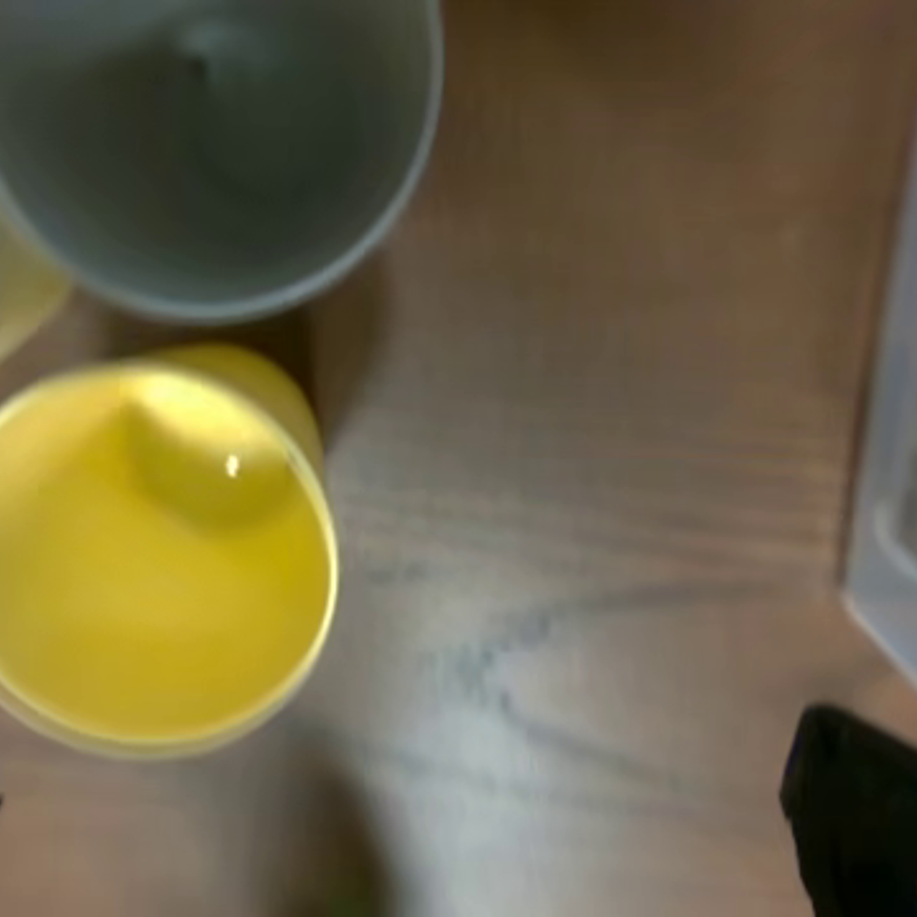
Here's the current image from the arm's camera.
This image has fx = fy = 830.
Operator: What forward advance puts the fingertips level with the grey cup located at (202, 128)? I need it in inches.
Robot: around 5.8 inches
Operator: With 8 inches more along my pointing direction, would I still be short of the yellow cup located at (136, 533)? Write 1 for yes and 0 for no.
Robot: 0
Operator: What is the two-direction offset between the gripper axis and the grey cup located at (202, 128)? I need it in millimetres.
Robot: left: 41 millimetres, up: 56 millimetres
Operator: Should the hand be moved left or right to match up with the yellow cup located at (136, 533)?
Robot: left
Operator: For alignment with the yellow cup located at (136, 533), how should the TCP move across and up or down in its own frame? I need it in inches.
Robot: left: 2.4 inches, down: 1.6 inches
